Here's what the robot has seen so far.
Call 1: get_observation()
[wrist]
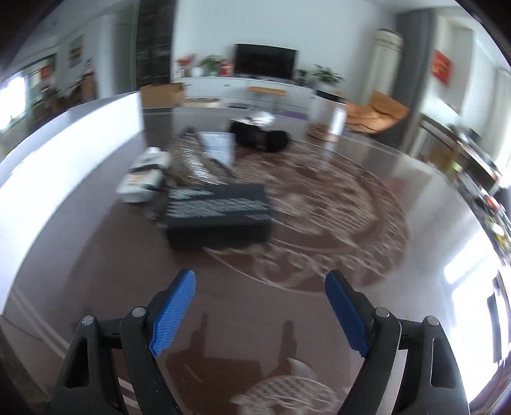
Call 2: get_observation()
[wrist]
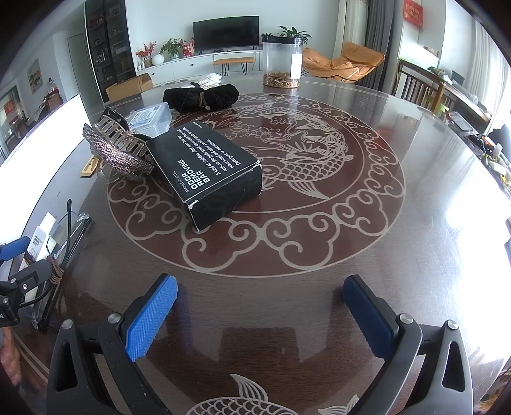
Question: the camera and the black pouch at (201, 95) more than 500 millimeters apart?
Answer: no

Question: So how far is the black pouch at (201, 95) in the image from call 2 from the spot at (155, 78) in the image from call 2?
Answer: They're about 2946 millimeters apart.

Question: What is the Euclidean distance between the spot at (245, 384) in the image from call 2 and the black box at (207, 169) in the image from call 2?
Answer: Around 138 millimeters, point to point.

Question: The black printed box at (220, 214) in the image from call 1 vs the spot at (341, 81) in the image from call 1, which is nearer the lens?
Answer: Going with the black printed box at (220, 214) in the image from call 1.

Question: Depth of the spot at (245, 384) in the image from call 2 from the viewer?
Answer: Somewhere near 80 millimeters.

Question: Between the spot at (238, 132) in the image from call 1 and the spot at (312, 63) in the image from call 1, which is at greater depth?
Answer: Probably the spot at (312, 63) in the image from call 1.

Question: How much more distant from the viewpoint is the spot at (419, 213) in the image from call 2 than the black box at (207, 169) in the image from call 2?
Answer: It's 24 millimeters farther away.

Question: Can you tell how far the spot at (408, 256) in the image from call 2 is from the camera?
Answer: Roughly 125 millimeters from the viewpoint.

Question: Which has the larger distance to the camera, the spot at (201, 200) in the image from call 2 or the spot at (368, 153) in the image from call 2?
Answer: The farther one is the spot at (368, 153) in the image from call 2.

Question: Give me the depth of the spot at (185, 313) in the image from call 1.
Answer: Close to 143 millimeters.

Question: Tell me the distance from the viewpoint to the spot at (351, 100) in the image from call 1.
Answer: 2309 millimeters or so.

